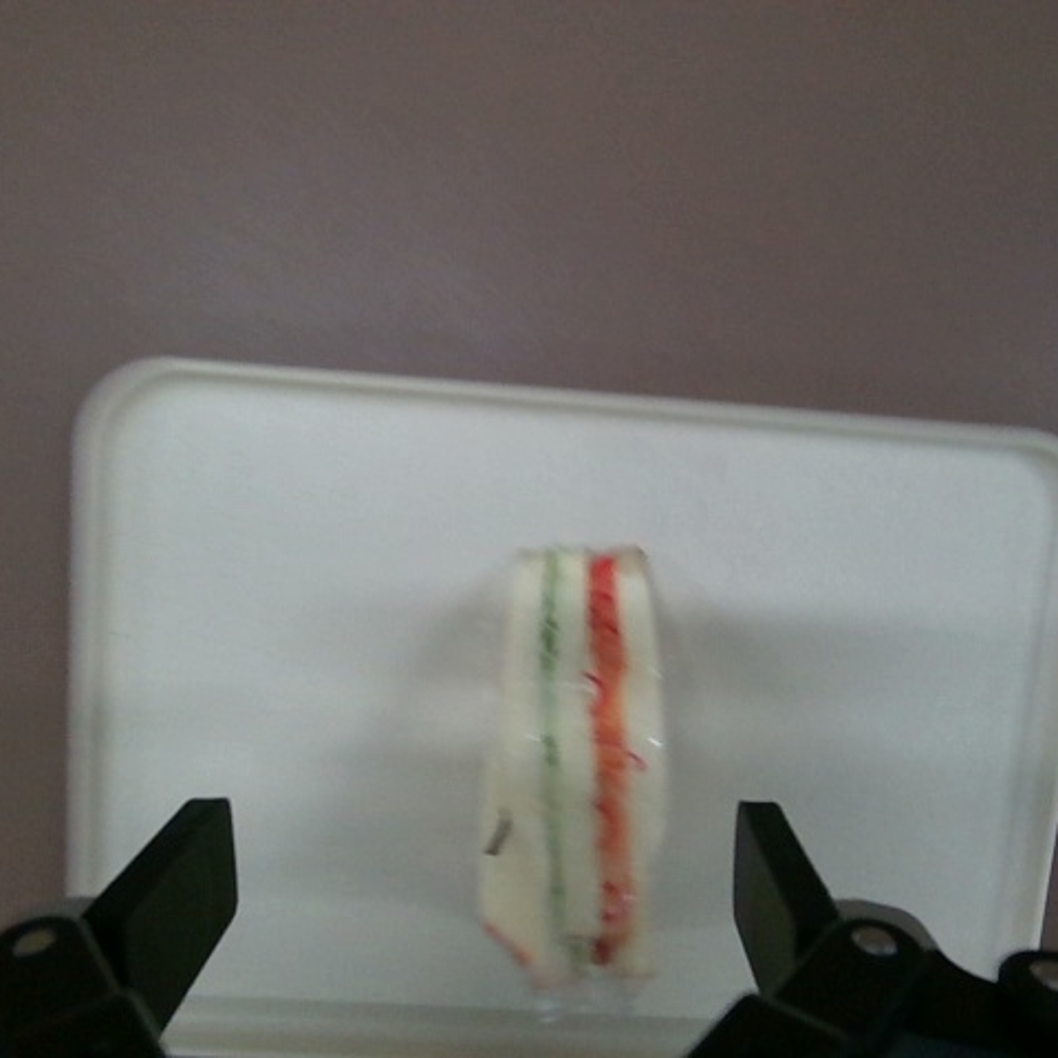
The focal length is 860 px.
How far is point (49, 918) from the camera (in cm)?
11.0
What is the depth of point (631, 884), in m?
0.279
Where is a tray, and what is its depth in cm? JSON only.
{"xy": [285, 571], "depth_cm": 31.8}
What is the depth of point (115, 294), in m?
0.308
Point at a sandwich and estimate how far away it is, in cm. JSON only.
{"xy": [580, 761], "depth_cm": 27.1}
